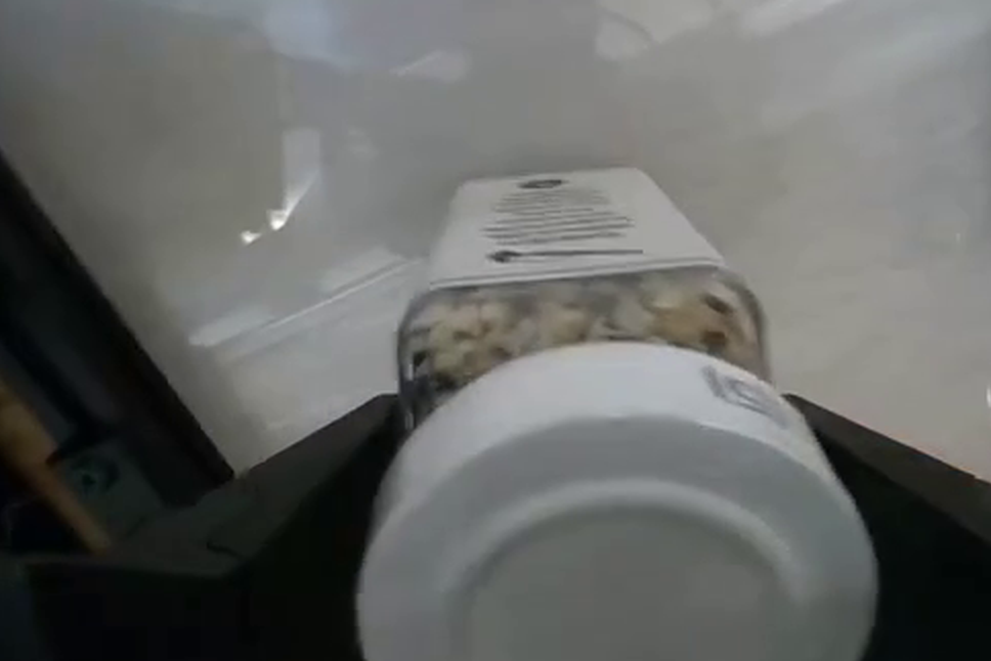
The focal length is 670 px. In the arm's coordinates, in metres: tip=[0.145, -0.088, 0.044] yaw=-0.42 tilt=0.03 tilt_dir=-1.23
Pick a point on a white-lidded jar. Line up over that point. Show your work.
White-lidded jar: at (615, 533)
Going straight down, the gripper lands at: (568, 301)
Error right in the image ≈ -0.004 m
Error up in the image ≈ 0.021 m, ignoring height (the point only appears below the landing spot because of the viewpoint)
Image right, in the arm's axes = (cos(yaw), sin(yaw)) = (cos(-0.42), sin(-0.42)) = (0.913, -0.408)
Image up, in the arm's axes = (-sin(yaw), cos(yaw)) = (0.408, 0.913)
Move = error right × image right + error up × image up = -0.004 × (0.913, -0.408) + 0.021 × (0.408, 0.913) = (0.005, 0.021) m
New position = tip + move = (0.145, -0.088) + (0.005, 0.021) = (0.150, -0.067) m
Length of the move = √(0.005² + 0.021²) = 0.022 m
Lined up to begin with (within 0.02 m)? 0.022 ≥ 0.02, so no
